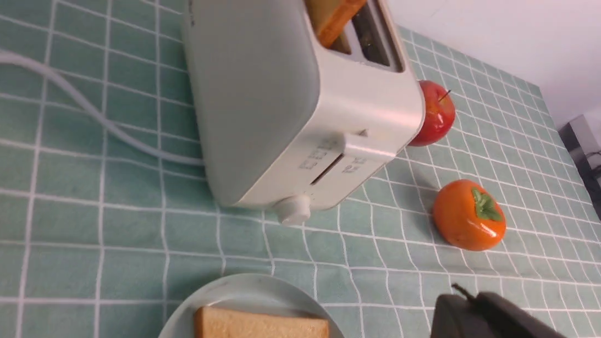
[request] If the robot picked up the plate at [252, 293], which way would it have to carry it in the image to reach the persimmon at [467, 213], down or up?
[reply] Up.
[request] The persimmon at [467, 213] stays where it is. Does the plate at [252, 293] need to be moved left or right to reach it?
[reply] Right.
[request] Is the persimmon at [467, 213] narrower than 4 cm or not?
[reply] No.
